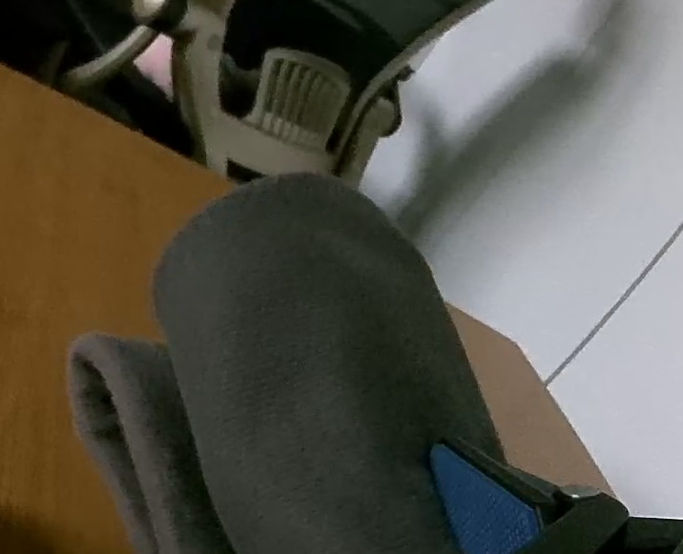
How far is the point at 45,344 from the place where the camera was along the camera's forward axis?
0.672ft

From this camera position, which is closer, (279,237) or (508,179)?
(279,237)

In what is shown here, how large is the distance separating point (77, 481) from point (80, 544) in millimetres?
20

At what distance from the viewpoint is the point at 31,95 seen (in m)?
0.346

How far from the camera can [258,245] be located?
0.175m

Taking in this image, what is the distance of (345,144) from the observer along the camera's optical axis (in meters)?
1.120

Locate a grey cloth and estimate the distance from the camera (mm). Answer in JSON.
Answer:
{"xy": [306, 375], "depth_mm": 158}

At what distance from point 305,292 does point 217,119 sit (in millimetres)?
704

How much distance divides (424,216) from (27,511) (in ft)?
3.924

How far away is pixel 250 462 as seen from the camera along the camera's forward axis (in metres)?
0.148

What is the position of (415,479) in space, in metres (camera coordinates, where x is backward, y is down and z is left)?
(-0.147, 0.042, -0.017)

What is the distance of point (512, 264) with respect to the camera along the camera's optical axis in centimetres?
111.1

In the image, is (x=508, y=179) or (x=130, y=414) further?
(x=508, y=179)

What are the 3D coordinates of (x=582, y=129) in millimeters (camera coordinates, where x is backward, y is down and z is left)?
(-1091, -232, -394)

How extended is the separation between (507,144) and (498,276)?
24.6 centimetres

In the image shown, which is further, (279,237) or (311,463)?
(279,237)

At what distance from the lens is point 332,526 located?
139 mm

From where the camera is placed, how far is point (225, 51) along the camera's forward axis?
2.952ft
